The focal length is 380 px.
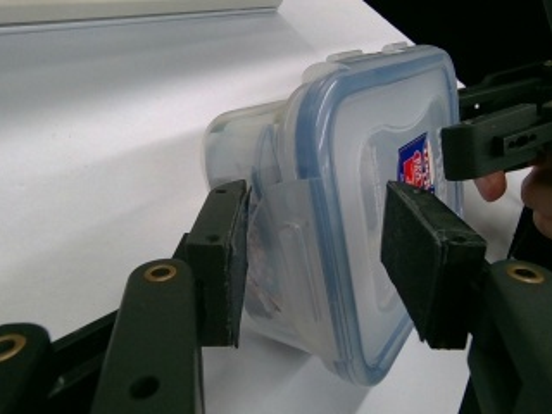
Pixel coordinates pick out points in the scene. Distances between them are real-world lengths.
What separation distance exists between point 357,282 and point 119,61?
172 mm

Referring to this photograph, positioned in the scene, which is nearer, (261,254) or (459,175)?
(261,254)

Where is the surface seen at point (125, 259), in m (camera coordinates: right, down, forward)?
(-0.056, 0.020, 0.140)

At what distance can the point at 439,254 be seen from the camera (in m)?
0.075

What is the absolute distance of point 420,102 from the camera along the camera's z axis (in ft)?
0.492

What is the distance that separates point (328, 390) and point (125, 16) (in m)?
0.225

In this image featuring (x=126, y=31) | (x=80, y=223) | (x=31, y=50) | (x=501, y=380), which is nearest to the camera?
(x=501, y=380)

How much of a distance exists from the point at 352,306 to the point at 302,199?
0.034 metres

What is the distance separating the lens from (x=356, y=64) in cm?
11.4

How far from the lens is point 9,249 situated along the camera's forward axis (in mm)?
124

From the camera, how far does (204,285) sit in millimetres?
79

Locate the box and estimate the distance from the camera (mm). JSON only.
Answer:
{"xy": [363, 173], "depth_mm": 115}

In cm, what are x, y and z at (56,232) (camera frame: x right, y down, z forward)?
(-7.9, 0.9, 13.4)

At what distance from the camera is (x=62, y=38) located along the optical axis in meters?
0.190

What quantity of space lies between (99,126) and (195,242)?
0.119 metres

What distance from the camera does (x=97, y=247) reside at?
13.8 centimetres

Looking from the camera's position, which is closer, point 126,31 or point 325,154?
point 325,154

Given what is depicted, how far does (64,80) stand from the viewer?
17.5 cm
